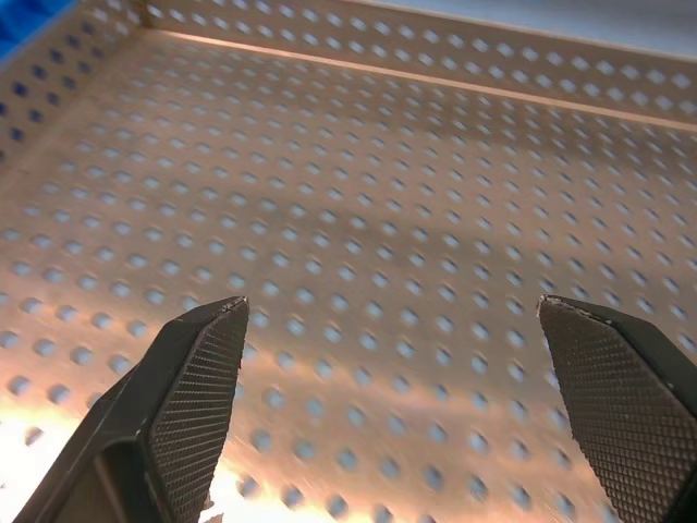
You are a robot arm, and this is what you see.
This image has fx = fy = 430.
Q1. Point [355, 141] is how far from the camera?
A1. 273 mm

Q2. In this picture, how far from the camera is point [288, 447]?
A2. 164 mm

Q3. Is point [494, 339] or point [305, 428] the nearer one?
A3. Point [305, 428]

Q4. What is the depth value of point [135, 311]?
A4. 193 mm

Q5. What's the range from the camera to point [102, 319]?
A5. 189 mm

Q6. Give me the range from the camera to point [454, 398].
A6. 181 mm

